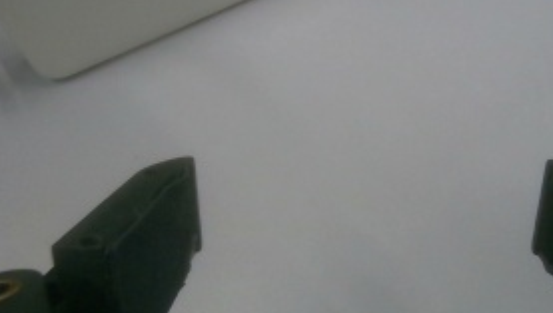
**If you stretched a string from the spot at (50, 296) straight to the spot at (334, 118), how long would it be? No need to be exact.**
approximately 0.22 metres

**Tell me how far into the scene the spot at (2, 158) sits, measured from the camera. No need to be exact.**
approximately 0.30 metres

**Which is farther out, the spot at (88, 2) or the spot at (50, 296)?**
the spot at (88, 2)

